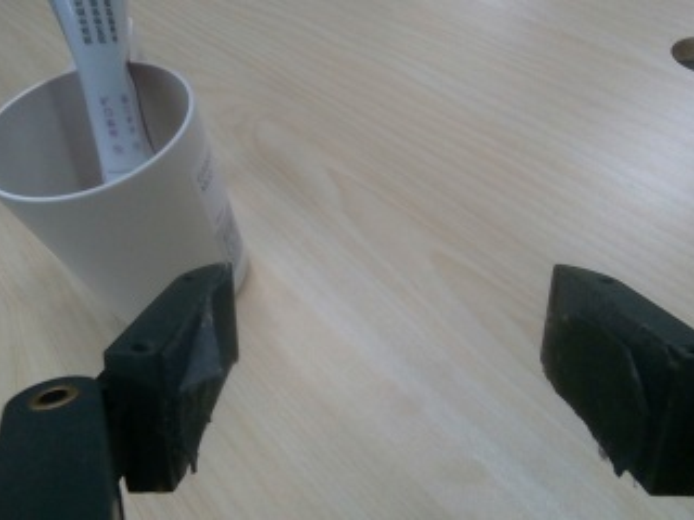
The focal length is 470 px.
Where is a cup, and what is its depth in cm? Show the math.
Pixel: (137, 228)
Edge pixels: (23, 222), (210, 160)
Size in the image = sqrt((210 - 23)^2 + (222 - 160)^2) = 197 px
Physical size ≈ 6.6 cm
Depth = focal length * physical size / size in the image = 470 * 6.6 / 197 = 15.7 cm
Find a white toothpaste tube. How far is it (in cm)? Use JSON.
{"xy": [103, 53], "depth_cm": 15.8}
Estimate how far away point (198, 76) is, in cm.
34.3
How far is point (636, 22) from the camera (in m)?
0.339
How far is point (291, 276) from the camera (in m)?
0.235
